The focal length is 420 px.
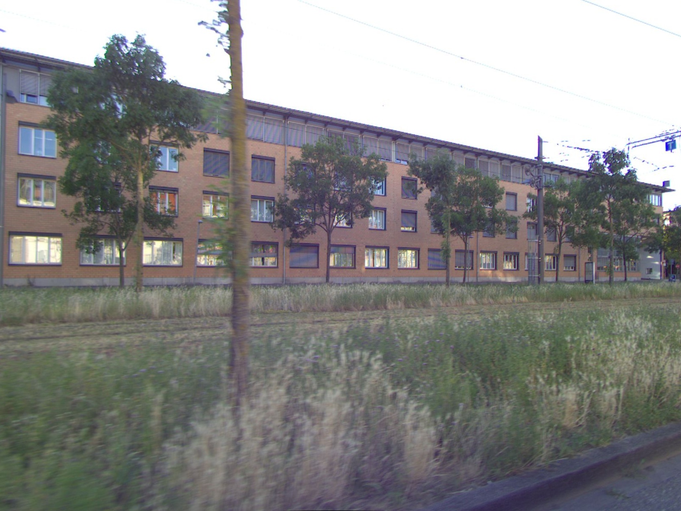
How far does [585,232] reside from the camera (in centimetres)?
3890

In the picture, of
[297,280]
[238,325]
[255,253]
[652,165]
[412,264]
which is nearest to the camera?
[238,325]

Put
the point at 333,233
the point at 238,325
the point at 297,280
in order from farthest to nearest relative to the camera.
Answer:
1. the point at 333,233
2. the point at 297,280
3. the point at 238,325

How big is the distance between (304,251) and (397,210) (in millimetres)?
10666

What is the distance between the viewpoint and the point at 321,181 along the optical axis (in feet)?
82.4

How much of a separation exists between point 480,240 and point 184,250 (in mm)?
31223

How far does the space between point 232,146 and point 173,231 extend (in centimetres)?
2976

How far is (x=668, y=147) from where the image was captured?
1467 centimetres

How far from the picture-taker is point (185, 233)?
30.9 metres

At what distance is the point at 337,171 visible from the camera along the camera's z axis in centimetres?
3149

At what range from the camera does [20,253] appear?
2618 centimetres

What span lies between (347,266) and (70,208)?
21.8 m

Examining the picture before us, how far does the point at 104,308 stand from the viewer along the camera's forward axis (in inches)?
398

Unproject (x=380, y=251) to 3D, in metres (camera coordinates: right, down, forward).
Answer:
(3.83, -0.33, 40.39)

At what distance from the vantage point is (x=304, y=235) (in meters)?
35.7

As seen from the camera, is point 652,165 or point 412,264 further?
point 412,264

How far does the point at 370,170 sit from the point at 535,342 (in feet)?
79.1

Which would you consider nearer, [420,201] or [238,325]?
[238,325]

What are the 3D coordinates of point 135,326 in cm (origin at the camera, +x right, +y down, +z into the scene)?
(-400, 134, 814)

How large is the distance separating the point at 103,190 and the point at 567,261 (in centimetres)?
5387

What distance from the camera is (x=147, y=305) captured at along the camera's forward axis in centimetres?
1067

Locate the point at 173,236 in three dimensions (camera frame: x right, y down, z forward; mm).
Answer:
(-12402, -1328, 30939)

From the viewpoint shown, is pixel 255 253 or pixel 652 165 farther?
pixel 255 253
